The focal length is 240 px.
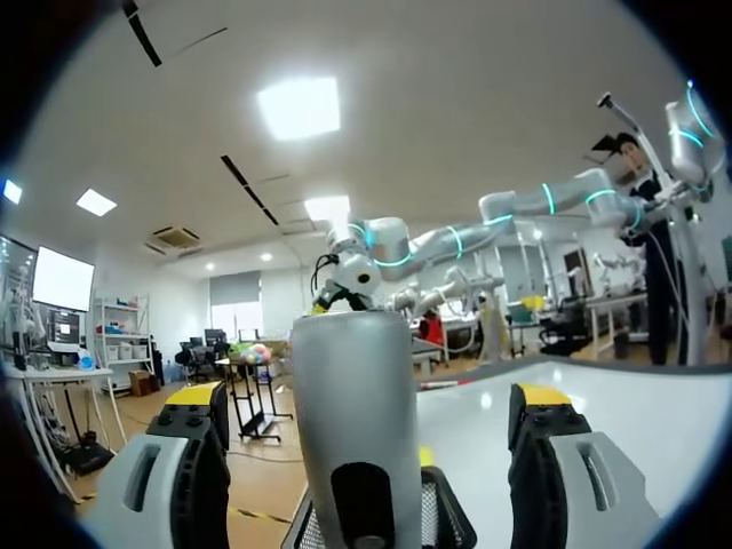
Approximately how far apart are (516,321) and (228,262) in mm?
5049

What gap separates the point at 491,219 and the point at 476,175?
2647mm

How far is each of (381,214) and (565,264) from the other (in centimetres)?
438.3

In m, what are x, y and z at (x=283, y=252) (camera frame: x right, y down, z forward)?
(-1.719, -0.599, 4.453)

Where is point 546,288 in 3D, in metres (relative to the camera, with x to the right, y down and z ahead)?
(3.704, 0.121, 4.188)

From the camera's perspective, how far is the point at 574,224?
407.8 cm

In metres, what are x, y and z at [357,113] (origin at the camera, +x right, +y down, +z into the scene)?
(-0.124, -1.457, 1.712)

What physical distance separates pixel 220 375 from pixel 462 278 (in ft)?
15.05

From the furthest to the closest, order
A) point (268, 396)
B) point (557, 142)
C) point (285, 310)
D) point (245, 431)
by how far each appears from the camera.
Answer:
point (285, 310), point (268, 396), point (557, 142), point (245, 431)

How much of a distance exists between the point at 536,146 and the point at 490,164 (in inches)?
27.12

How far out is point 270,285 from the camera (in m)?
5.06

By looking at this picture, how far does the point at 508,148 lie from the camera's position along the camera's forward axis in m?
2.16

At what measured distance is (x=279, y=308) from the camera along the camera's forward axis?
196.04 inches

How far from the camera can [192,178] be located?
1.93 metres

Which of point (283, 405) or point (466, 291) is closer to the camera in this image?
point (466, 291)

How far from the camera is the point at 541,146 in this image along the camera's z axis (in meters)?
2.03

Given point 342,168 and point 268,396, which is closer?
point 342,168

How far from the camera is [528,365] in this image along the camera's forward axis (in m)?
0.59

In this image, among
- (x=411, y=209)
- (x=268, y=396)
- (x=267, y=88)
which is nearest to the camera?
(x=267, y=88)

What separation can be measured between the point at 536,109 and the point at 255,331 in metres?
5.98

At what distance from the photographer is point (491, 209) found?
670mm

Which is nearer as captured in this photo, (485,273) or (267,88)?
(267,88)

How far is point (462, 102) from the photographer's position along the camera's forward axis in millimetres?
1585
